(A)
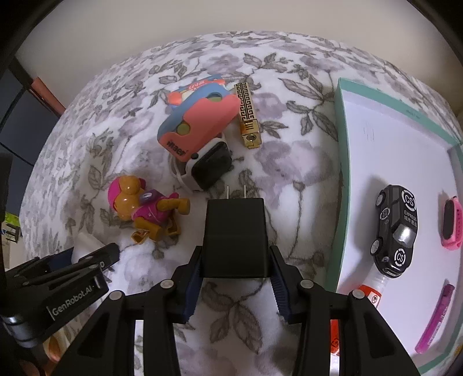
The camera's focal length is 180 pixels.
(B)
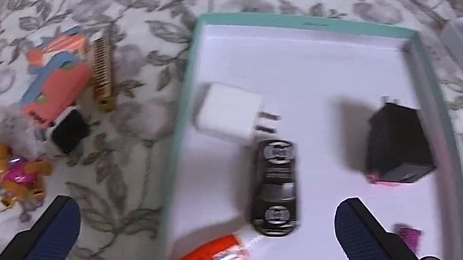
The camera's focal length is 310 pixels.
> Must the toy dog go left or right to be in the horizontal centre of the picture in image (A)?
Right.
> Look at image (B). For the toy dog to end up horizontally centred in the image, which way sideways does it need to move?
Right.
